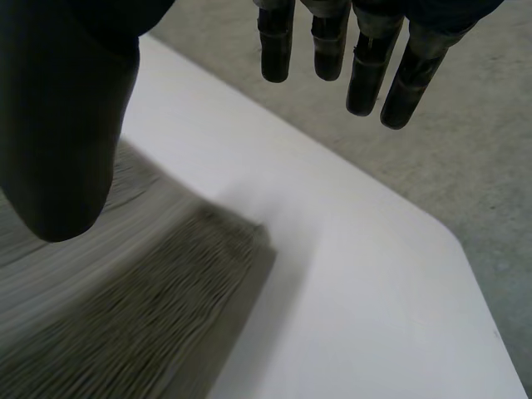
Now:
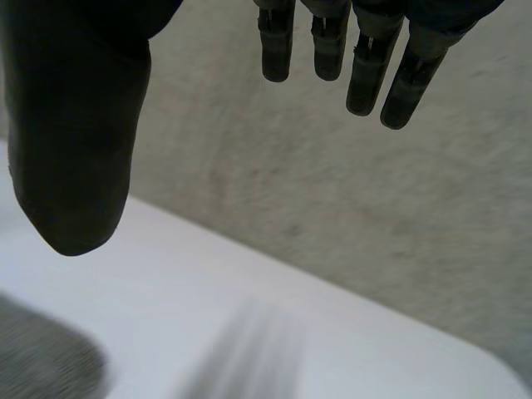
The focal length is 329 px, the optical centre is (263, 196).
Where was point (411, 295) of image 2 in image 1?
[377, 151]
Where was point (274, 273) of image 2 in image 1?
[223, 97]
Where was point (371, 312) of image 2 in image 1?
[327, 159]
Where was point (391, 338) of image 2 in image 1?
[338, 185]
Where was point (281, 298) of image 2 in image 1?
[219, 117]
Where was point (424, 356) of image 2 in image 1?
[369, 208]
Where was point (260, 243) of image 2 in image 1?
[218, 65]
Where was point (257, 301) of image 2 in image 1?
[186, 110]
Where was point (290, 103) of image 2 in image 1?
out of view
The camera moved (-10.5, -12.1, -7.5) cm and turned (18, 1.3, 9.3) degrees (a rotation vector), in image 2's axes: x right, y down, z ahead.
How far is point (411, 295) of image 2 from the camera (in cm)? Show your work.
Same point in image 1: (377, 151)
Lens distortion: small
Corrected for the turn = (377, 151) rotated by (-18, -1.3, -9.3) degrees = (368, 237)
Shift in y = 237 - 295 = -58 px
Pixels from centre = 237 - 196 = 41 px
Depth = (focal length × move down - pixels from centre × move ahead) / shift = (329 × (-12.1) - 41 × (-7.5)) / (-58) = (-3980.9 - (-307.5)) / (-58) = -3673.4 / (-58) = 63.3 cm
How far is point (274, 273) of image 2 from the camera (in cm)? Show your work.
Same point in image 1: (223, 97)
Lens distortion: small
Corrected for the turn = (223, 97) rotated by (-18, -1.3, -9.3) degrees = (210, 211)
Shift in x = 210 - 274 = -64 px
Pixels from centre = 210 - 263 = -53 px
Depth = (focal length × move right - pixels from centre × move ahead) / shift = (329 × (-10.5) - (-53) × (-7.5)) / (-64) = (-3454.5 - 397.5) / (-64) = -3852 / (-64) = 60.2 cm
